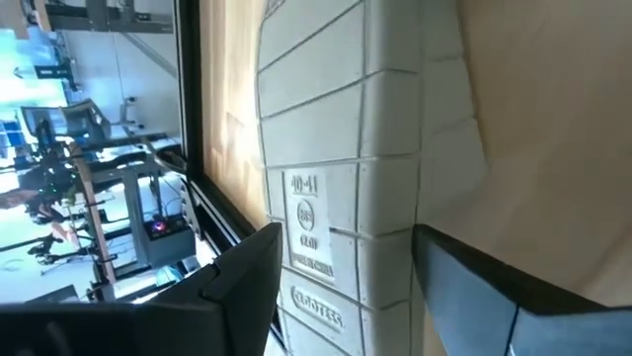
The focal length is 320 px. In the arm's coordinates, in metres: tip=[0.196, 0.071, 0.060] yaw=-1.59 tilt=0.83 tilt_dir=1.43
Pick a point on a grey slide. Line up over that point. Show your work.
Grey slide: pixel (346, 178)
Spot straight below the gripper: (348, 237)
Gap right in the image ≈ -0.001 m
Gap up in the image ≈ 0.020 m
Image right, in the arm's axes = (cos(yaw), sin(yaw)) = (cos(-1.59), sin(-1.59)) = (-0.019, -1.000)
Image up, in the arm's axes = (-sin(yaw), cos(yaw)) = (1.000, -0.019)
Move = gap right · image right + gap up · image up = -0.001 · (-0.019, -1.000) + 0.020 · (1.000, -0.019) = (0.020, 0.001) m
Target = tip + move = (0.196, 0.071) + (0.020, 0.001) = (0.216, 0.072) m
Length of the move = √(0.020² + 0.001²) = 0.02002 m
Lined up already (within 0.02 m)? 0.02002 ≥ 0.02, so no
